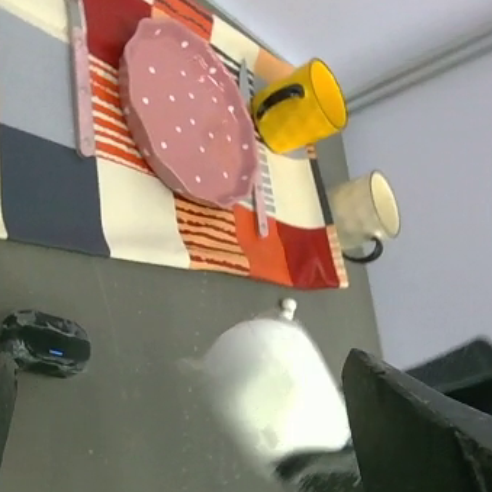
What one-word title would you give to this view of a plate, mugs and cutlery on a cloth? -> Tableware
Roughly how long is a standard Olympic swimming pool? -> A standard Olympic swimming pool is 50 metres long.
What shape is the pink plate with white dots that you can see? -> The pink plate is round with a wavy, scalloped edge.
Based on this wrist cam shot, is the blue light at (52, 351) left of where the TCP is now? (yes/no) -> yes
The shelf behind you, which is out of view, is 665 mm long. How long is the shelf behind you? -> The shelf behind me is 665 mm long.
What forward advance puts the fingertips level with the blue light at (52, 351)? [cm] No need to be exact. -> 12 centimetres
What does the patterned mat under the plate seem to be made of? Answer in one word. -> Fabric
